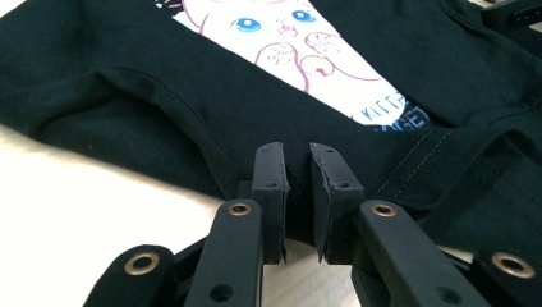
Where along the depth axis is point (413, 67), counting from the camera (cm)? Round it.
Point (413, 67) sits about 19 centimeters away.

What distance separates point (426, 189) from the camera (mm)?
About 115 millimeters from the camera.

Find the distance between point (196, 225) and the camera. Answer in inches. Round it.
It's about 4 inches away.

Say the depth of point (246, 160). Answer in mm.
Maybe 110 millimeters.

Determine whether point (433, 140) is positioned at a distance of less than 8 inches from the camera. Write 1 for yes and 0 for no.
1

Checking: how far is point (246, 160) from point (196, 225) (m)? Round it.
About 0.03 meters.

